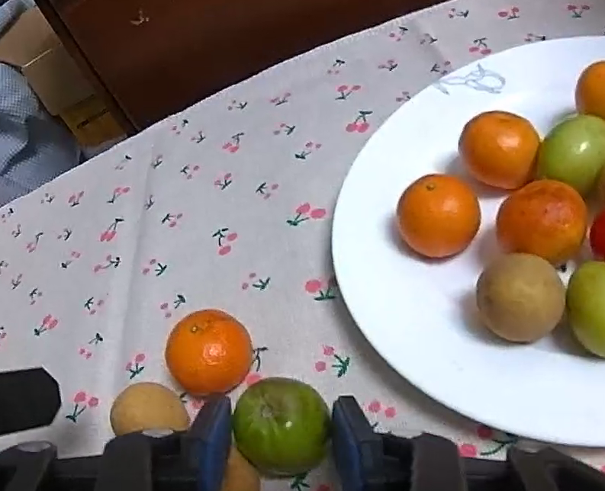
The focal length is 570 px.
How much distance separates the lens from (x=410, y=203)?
0.644 feet

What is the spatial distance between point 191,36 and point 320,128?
0.164 meters

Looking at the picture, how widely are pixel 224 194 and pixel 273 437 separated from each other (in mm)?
176

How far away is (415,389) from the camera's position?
0.576 feet

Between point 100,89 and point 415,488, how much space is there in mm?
439

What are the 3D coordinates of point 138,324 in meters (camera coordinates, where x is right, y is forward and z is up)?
(-0.075, 0.251, -0.036)

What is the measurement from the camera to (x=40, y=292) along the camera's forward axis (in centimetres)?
30.9

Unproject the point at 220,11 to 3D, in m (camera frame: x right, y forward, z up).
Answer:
(-0.057, 0.384, 0.170)

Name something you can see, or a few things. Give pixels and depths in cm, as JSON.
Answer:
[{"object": "green fruit", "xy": [282, 425], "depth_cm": 13.9}, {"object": "white plate", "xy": [378, 296], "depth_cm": 19.3}]

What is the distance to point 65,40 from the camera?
16.01 inches

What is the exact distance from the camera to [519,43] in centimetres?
29.0

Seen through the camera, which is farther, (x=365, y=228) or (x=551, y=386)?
(x=365, y=228)

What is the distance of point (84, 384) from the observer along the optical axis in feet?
0.776

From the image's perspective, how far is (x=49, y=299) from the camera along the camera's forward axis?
0.979 feet

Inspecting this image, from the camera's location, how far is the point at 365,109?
0.980ft

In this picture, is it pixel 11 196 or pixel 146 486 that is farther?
pixel 11 196

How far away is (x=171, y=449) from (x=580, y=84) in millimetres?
196

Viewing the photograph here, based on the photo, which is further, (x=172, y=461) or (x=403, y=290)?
(x=403, y=290)
